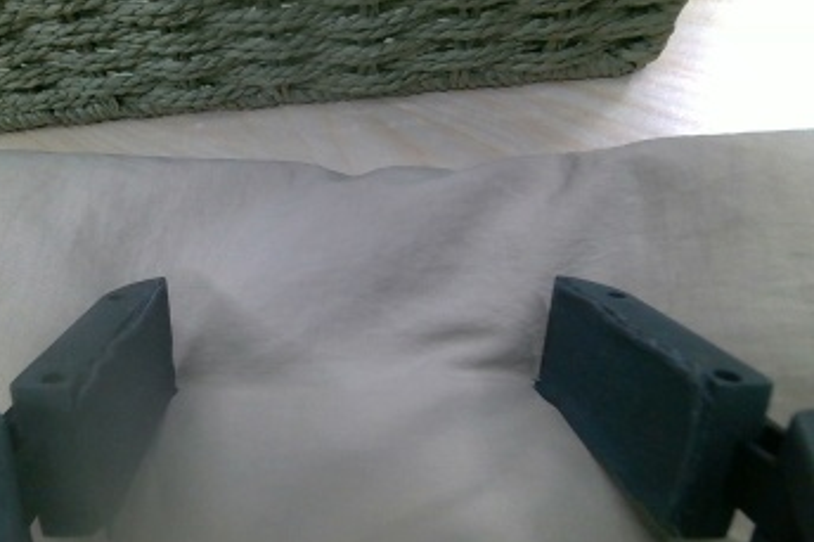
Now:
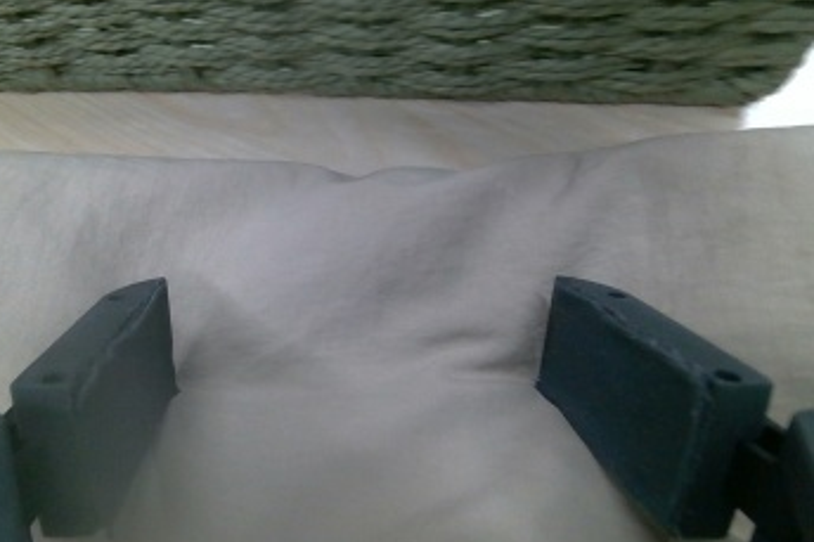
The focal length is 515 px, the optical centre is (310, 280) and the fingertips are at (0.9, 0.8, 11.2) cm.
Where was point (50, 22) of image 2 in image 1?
[40, 44]
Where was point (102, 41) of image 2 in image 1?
[95, 59]
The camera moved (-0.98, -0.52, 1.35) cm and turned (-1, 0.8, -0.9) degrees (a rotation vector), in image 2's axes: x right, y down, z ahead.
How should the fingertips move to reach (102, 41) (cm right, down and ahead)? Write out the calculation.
Same point in image 1: (95, 59)
Lens distortion: small
Corrected for the turn = (95, 59) rotated by (1, -0.8, 0.9) degrees = (88, 43)
Parallax in x = 88 − 102 = -14 px
Pixels from centre = 88 − 310 = -222 px
Depth = (focal length × move right − pixels from centre × move ahead) ÷ parallax = (515 × (-0.98) − (-222) × 1.35) ÷ (-14) = (-504.7 − (-299.7)) ÷ (-14) = -205 ÷ (-14) = 14.6 cm
Right of the camera = (x − centre x) × depth ÷ focal length = (102 − 310) × 14.6 ÷ 515 = -5.9 cm
Down from the camera = (y − centre y) × depth ÷ focal length = (41 − 280) × 14.6 ÷ 515 = -6.8 cm
From the fingertips = (right, down, depth) − fingertips = (-5.9, -6.8, 14.6) − (0.9, 0.8, 11.2) = (-6.8, -7.6, 3.4) cm
Is that point where the fingertips would close? no
